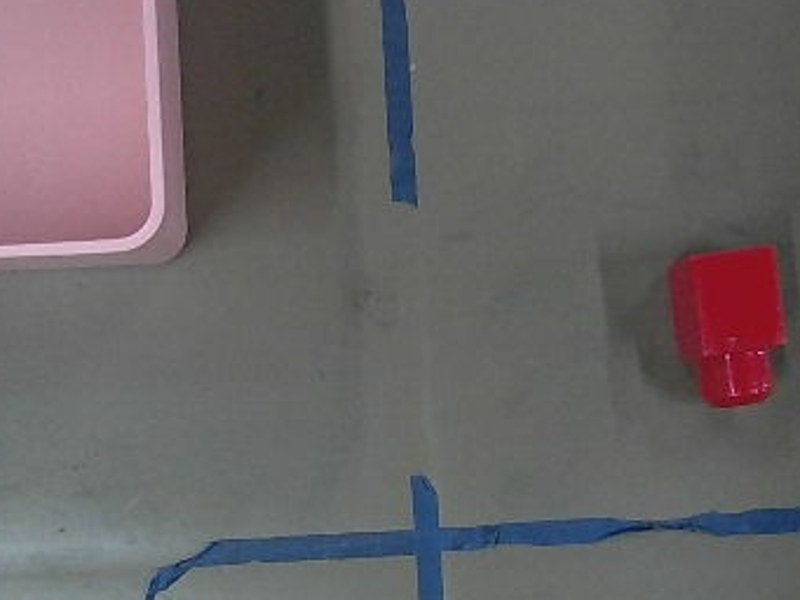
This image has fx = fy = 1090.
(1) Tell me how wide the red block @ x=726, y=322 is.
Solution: Around 4.0 centimeters
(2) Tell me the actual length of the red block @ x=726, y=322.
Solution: Around 5.6 centimeters
